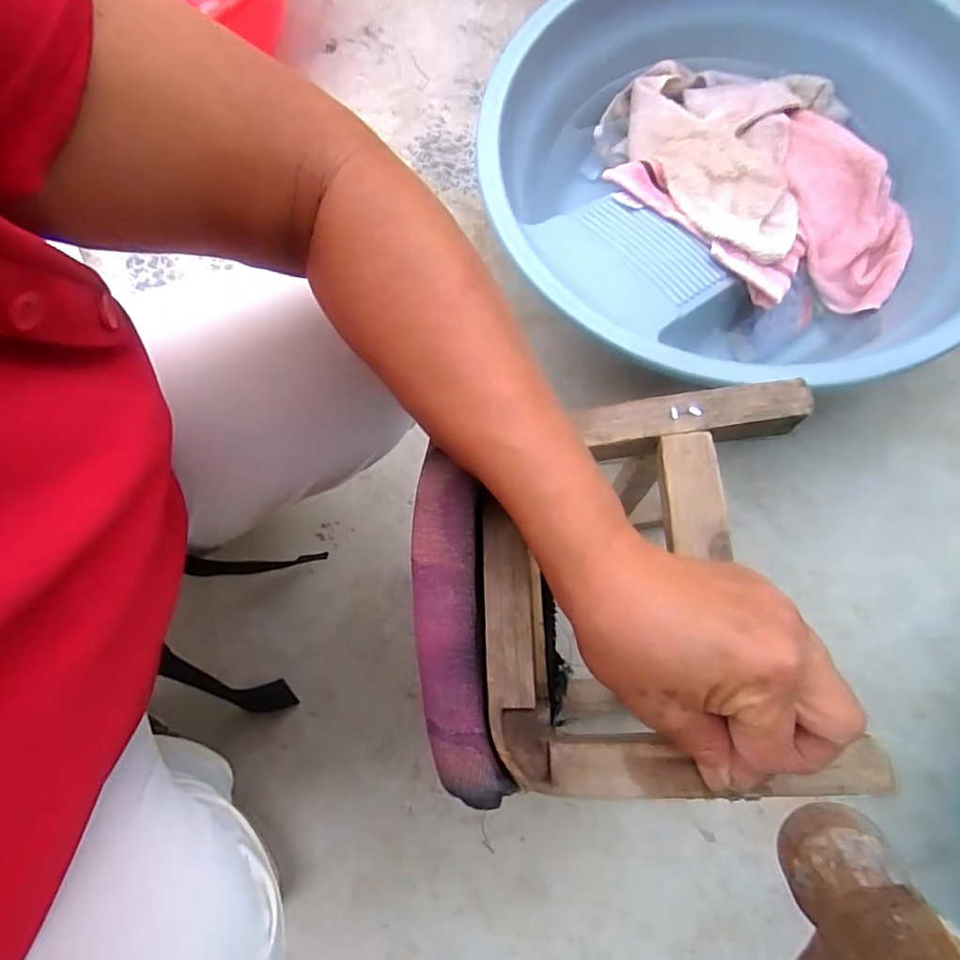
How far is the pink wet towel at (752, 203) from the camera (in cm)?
61.4
